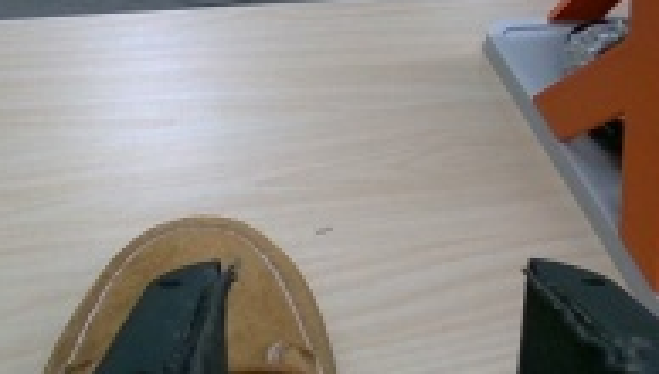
Question: Compute the depth of the boot @ (256, 368) in camera coordinates. Answer in cm. Round it. Return JSON.
Answer: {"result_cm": 21}

Question: Compute the depth of the point at (229, 181) in camera coordinates. Answer in cm. Round it. Return JSON.
Answer: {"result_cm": 38}

Question: Compute the depth of the point at (592, 229) in camera coordinates. Answer in cm. Round it. Return JSON.
Answer: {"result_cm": 38}

Question: Compute the depth of the point at (596, 334) in camera coordinates. Answer in cm. Round it. Return JSON.
Answer: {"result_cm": 8}

Question: Compute the depth of the point at (507, 15) in camera coordinates. Answer in cm. Round it. Return JSON.
Answer: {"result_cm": 53}

